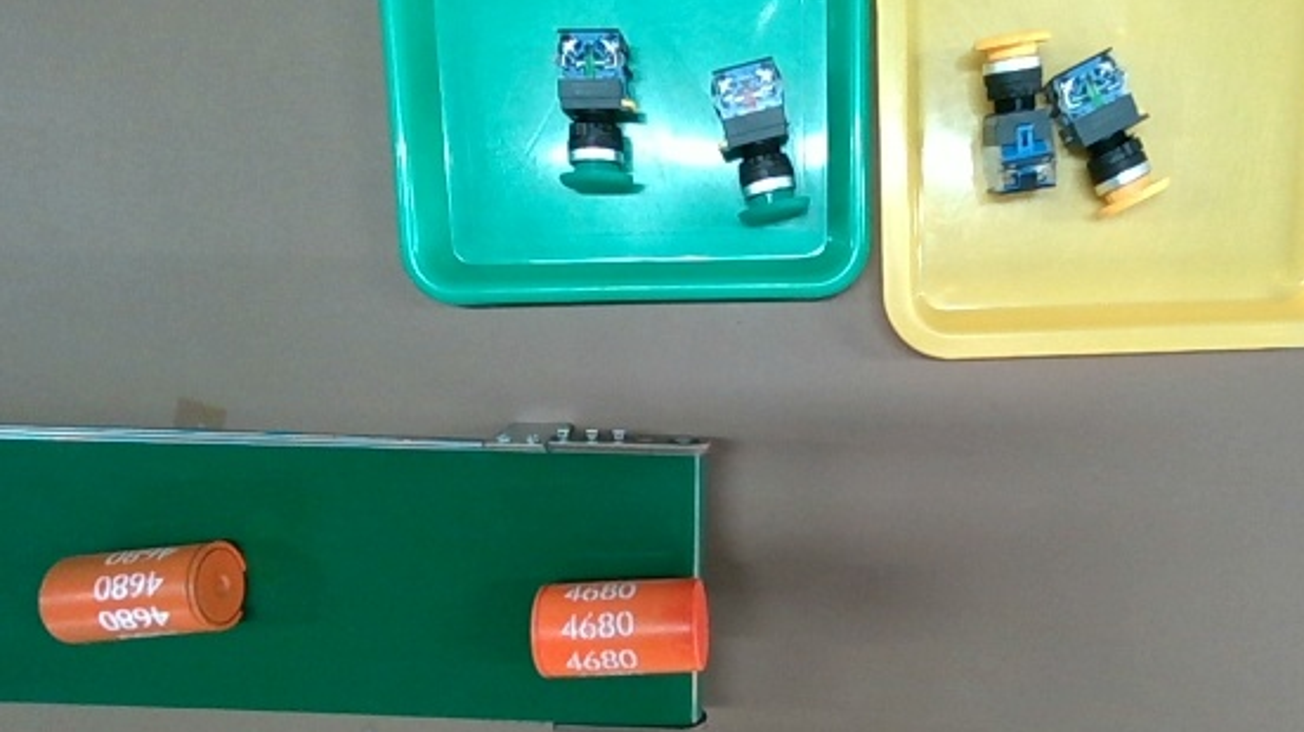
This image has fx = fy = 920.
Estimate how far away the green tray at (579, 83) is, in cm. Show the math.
Actual span ≈ 25.2 cm
Opposite edges: (391, 86), (870, 80)
Apparent span = √((870 − 391)² + (86 − 80)²) = 479 px
Depth = focal length × actual span / apparent span = 920 × 25.2 / 479 = 48.4 cm
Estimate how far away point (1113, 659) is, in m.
0.554
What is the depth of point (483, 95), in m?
0.499
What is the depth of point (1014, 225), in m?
0.505
